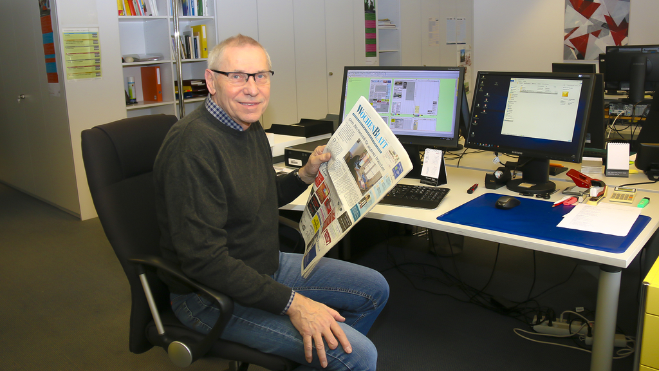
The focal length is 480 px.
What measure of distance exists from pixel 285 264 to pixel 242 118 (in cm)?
51

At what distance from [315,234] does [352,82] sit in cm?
111

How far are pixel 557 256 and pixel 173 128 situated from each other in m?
2.59

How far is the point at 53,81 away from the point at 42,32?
0.40 meters

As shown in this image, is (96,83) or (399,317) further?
(96,83)

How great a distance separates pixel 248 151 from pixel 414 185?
908 mm

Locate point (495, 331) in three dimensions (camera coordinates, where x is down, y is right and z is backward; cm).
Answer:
(68, 77, -220)

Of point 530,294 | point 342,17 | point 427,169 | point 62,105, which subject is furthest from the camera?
point 342,17

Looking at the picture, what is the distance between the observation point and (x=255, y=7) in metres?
4.52

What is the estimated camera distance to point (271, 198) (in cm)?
148

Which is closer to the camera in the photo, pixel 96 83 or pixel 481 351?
pixel 481 351

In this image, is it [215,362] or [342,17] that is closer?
[215,362]

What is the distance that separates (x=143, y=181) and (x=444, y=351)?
56.2 inches

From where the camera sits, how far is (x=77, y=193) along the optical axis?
3924 millimetres

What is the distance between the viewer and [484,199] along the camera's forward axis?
1.85 meters

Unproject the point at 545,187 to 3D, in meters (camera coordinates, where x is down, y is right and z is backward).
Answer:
(0.01, 0.86, -1.90)

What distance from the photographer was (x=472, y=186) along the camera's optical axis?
2.01 metres

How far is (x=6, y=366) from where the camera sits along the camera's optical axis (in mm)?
2045

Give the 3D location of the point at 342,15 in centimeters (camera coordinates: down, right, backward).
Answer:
(-190, 15, -531)

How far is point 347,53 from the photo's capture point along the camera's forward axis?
17.9 feet

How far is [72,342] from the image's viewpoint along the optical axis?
222 cm

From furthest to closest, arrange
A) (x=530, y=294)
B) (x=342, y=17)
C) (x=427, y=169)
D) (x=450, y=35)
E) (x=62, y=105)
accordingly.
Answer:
1. (x=450, y=35)
2. (x=342, y=17)
3. (x=62, y=105)
4. (x=530, y=294)
5. (x=427, y=169)

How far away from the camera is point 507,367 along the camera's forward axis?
1.93m
